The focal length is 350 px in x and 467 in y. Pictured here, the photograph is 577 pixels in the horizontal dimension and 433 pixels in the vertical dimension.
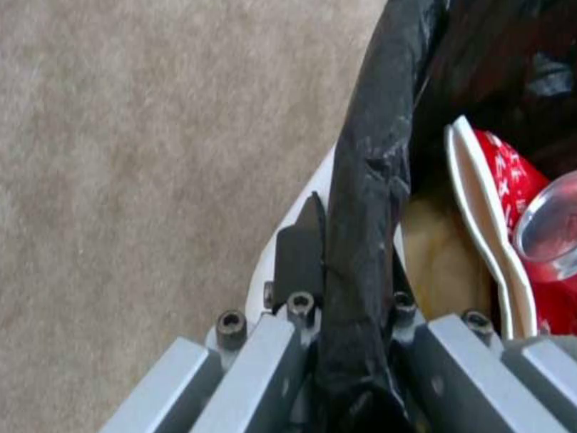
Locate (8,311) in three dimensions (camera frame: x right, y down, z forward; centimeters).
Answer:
(-25.3, 6.4, 31.5)

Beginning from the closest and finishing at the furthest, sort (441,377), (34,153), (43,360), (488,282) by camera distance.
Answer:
1. (441,377)
2. (488,282)
3. (43,360)
4. (34,153)

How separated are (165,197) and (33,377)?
172 mm

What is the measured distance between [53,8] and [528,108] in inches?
17.83

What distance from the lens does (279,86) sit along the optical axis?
468 millimetres

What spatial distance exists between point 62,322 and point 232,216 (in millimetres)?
184

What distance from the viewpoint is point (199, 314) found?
374 millimetres

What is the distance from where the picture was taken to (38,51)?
1.207 ft

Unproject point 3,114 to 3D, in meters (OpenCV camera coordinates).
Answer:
(-0.280, -0.075, 0.344)

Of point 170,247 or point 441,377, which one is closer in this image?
point 441,377

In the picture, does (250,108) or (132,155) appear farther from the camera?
(250,108)

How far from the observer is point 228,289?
390 mm

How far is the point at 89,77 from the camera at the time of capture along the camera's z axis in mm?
382

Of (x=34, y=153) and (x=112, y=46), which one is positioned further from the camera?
(x=112, y=46)

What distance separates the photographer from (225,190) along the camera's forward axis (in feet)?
1.351

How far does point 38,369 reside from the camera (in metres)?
0.315

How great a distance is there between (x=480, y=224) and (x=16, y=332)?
37.7 centimetres

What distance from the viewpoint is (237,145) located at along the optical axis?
1.408 feet

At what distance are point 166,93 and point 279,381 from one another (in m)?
0.384

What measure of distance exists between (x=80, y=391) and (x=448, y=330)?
0.347 meters

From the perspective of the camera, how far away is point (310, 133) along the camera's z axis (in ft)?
1.547

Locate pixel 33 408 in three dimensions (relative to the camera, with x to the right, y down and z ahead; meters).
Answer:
(-0.226, 0.128, 0.308)

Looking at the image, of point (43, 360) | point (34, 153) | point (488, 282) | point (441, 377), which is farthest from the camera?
point (34, 153)
